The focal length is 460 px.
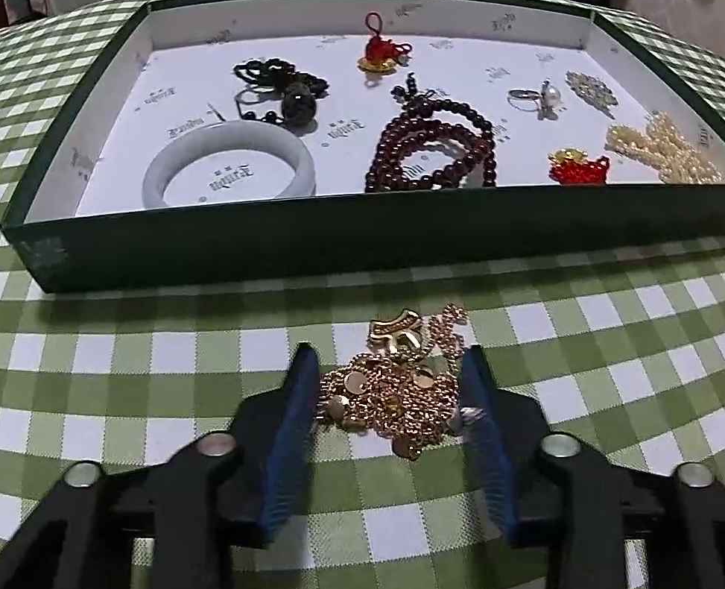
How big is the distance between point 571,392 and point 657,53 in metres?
0.40

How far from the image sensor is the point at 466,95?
0.758 feet

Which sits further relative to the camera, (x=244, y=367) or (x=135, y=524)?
(x=244, y=367)

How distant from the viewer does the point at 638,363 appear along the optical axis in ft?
0.45

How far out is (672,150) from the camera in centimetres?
20.2

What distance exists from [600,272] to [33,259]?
204 mm

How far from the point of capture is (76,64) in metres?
0.25

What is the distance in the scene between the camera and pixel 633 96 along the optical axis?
0.830 ft

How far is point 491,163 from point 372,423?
0.11 m

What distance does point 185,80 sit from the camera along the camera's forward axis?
229 millimetres

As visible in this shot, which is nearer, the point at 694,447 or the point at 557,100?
the point at 694,447

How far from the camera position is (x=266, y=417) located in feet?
0.30

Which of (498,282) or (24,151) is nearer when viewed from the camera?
(498,282)

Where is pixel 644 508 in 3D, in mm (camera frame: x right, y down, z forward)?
(49, 40, 65)

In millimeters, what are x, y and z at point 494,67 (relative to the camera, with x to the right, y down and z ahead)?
(83, -142, 256)

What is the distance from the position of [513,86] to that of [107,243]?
0.23m

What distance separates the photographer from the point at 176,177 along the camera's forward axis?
17.7 centimetres
